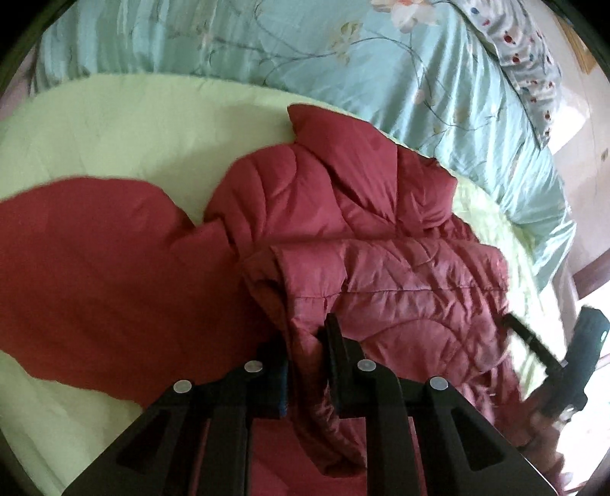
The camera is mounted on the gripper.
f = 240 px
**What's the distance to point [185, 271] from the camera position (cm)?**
15.0 cm

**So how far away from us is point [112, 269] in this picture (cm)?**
13.3 cm

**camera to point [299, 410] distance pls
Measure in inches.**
4.0 in

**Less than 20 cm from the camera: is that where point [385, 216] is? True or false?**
false

